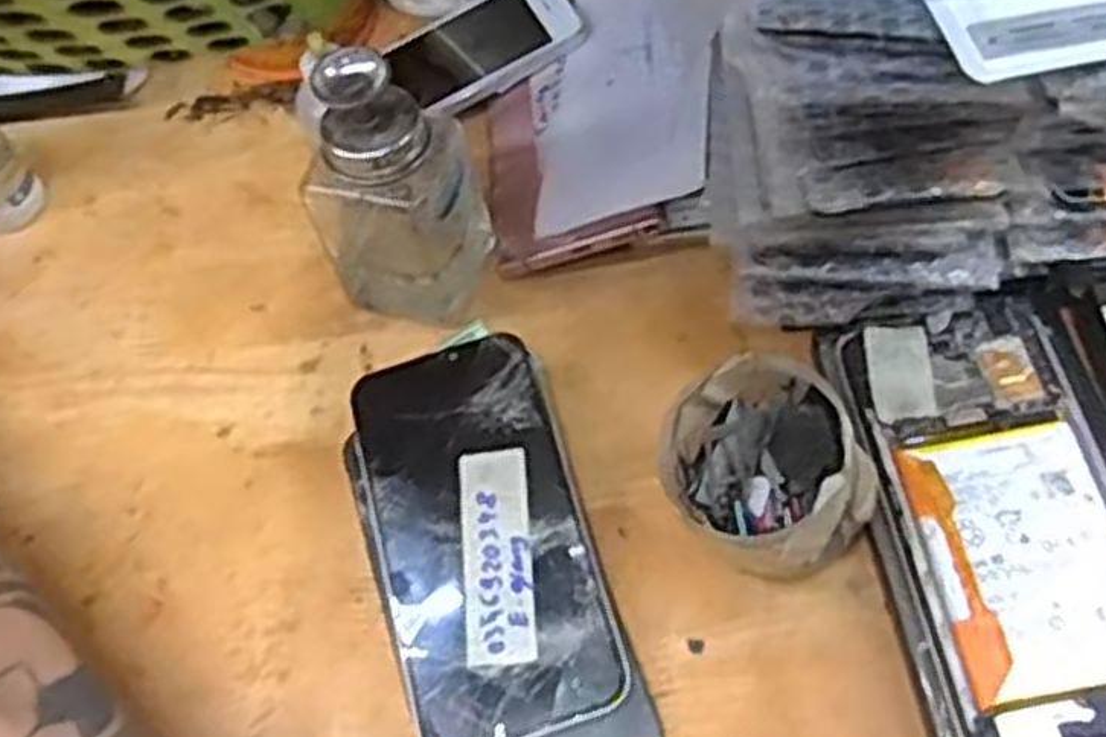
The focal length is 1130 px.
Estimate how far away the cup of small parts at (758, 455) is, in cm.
40.7
